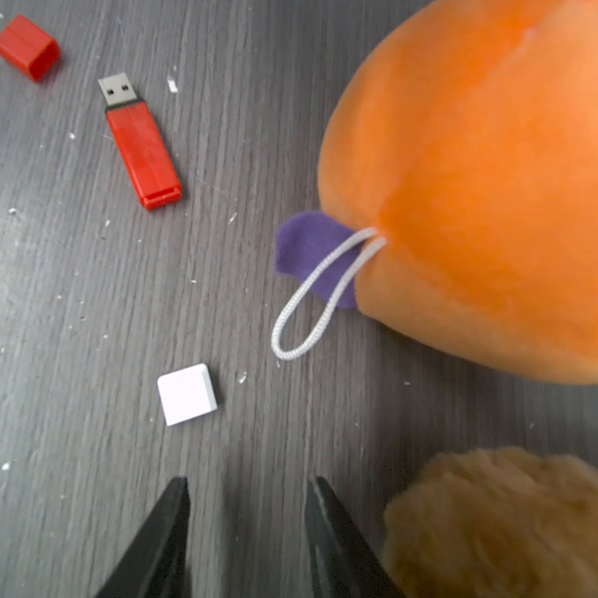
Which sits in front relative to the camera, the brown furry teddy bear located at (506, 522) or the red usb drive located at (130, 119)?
the brown furry teddy bear
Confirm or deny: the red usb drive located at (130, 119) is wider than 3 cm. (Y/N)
N
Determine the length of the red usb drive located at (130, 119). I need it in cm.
5.6 cm
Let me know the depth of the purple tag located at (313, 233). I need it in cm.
9.8 cm
